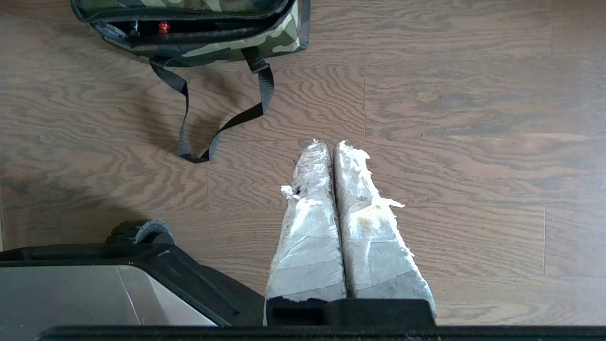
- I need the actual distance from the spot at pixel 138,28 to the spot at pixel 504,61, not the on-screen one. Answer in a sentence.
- The Euclidean distance from the spot at pixel 138,28 to the spot at pixel 504,61 measures 59.5 cm.
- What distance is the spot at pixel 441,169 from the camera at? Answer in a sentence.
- The distance between the camera and the spot at pixel 441,169 comes out to 55.0 cm.
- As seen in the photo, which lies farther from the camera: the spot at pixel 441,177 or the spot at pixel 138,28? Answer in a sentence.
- Comparing how far the spot at pixel 441,177 and the spot at pixel 138,28 are from the camera, the farther is the spot at pixel 441,177.
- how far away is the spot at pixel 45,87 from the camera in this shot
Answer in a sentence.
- Along the camera's viewing axis, the spot at pixel 45,87 is 60.2 cm out.
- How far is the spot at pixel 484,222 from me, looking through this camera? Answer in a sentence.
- Measured from the camera, the spot at pixel 484,222 is 55.2 cm away.
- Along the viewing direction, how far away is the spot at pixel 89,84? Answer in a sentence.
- The spot at pixel 89,84 sits 59.4 cm from the camera.
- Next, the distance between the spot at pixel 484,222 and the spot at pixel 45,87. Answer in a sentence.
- The distance of the spot at pixel 484,222 from the spot at pixel 45,87 is about 88.3 cm.
